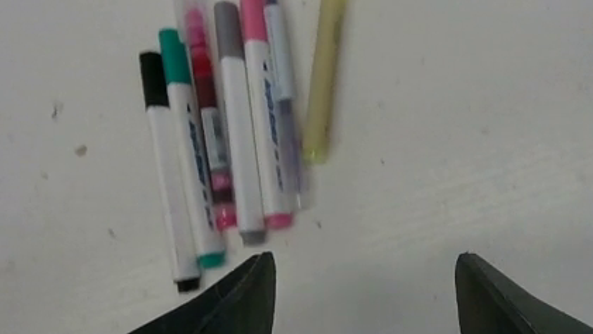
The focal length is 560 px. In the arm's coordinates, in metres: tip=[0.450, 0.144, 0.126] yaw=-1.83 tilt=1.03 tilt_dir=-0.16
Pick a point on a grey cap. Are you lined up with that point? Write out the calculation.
Grey cap: at (227, 27)
Spot straight below the gripper: (404, 249)
Offset right in the picture: about -0.087 m
Offset up in the picture: about 0.109 m
Picture right, in the arm's axes = (cos(yaw), sin(yaw)) = (cos(-1.83), sin(-1.83)) = (-0.256, -0.967)
Picture up, in the arm's axes = (-sin(yaw), cos(yaw)) = (0.967, -0.256)
Move = offset right * picture right + offset up * picture up = -0.087 * (-0.256, -0.967) + 0.109 * (0.967, -0.256) = (0.128, 0.056) m
Goal = tip + move = (0.450, 0.144) + (0.128, 0.056) = (0.578, 0.200) m
Distance to move = sqrt(0.128^2 + 0.056^2) = 0.140 m
Lined up (within 0.02 m)? 0.140 >= 0.02, so no
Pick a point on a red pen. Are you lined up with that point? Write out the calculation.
Red pen: at (190, 0)
Spot straight below the gripper: (404, 249)
Offset right in the picture: about -0.110 m
Offset up in the picture: about 0.127 m
Picture right, in the arm's axes = (cos(yaw), sin(yaw)) = (cos(-1.83), sin(-1.83)) = (-0.256, -0.967)
Picture up, in the arm's axes = (-sin(yaw), cos(yaw)) = (0.967, -0.256)
Move = offset right * picture right + offset up * picture up = -0.110 * (-0.256, -0.967) + 0.127 * (0.967, -0.256) = (0.151, 0.074) m
Goal = tip + move = (0.450, 0.144) + (0.151, 0.074) = (0.601, 0.218) m
Distance to move = sqrt(0.151^2 + 0.074^2) = 0.168 m
Lined up (within 0.02 m)? 0.168 >= 0.02, so no
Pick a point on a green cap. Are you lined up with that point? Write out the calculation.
Green cap: at (171, 45)
Spot straight below the gripper: (404, 249)
Offset right in the picture: about -0.116 m
Offset up in the picture: about 0.101 m
Picture right, in the arm's axes = (cos(yaw), sin(yaw)) = (cos(-1.83), sin(-1.83)) = (-0.256, -0.967)
Picture up, in the arm's axes = (-sin(yaw), cos(yaw)) = (0.967, -0.256)
Move = offset right * picture right + offset up * picture up = -0.116 * (-0.256, -0.967) + 0.101 * (0.967, -0.256) = (0.127, 0.086) m
Goal = tip + move = (0.450, 0.144) + (0.127, 0.086) = (0.577, 0.230) m
Distance to move = sqrt(0.127^2 + 0.086^2) = 0.153 m
Lined up (within 0.02 m)? 0.153 >= 0.02, so no
